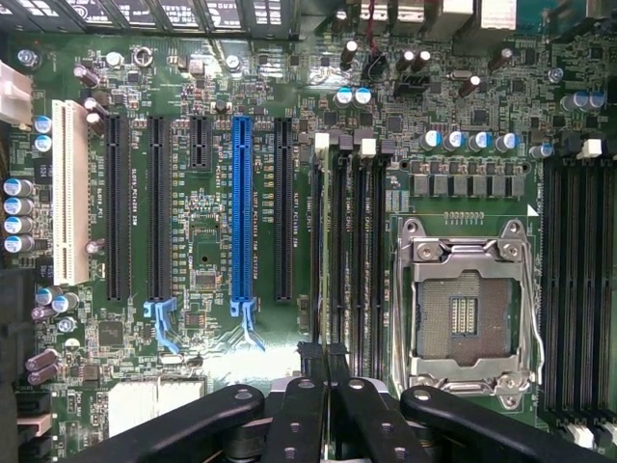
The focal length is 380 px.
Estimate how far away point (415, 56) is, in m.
0.189
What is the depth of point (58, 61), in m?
0.187
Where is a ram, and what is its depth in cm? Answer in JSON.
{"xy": [325, 242], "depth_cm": 18.8}
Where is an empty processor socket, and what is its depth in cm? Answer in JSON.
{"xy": [463, 313], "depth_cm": 20.1}
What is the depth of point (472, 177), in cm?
19.8
